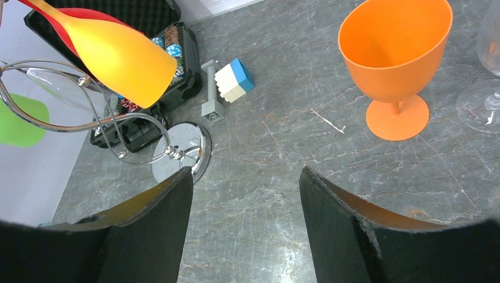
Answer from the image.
<question>A person faces the camera. To push the orange goblet toward the blue-and-white block @ (233, 79), which way should they slide it, their right or left? Answer in JSON.</question>
<answer>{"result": "right"}</answer>
<question>Which side edge, left or right, could the orange goblet reach with the shorter sideways trip? Answer in JSON.</question>
<answer>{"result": "right"}</answer>
<question>In the OpenGL convention, where the camera looks down the negative z axis, which object has the more negative z value, the blue-and-white block @ (233, 79) or the orange goblet? Answer in JSON.</question>
<answer>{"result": "the blue-and-white block"}</answer>
<question>First claim: the orange goblet is nearer the camera than the blue-and-white block @ (233, 79). Second claim: the blue-and-white block @ (233, 79) is nearer the camera than the orange goblet. Which is true, the first claim or the second claim? Answer in JSON.</question>
<answer>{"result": "the first claim"}</answer>
